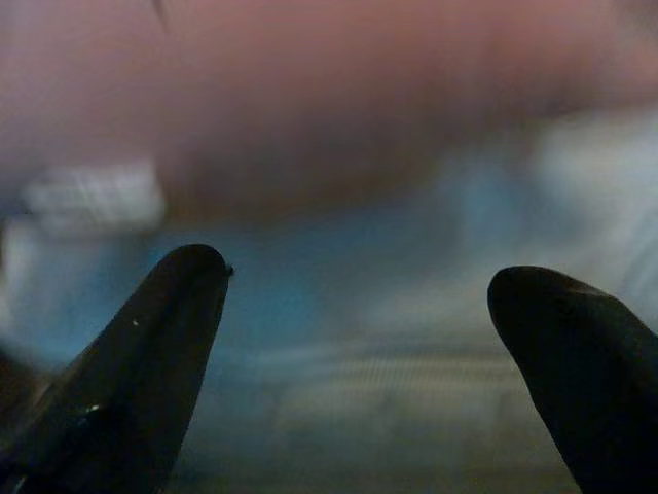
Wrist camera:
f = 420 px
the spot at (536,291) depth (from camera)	0.086 m
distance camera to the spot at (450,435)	0.308 m
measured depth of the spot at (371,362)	0.246 m
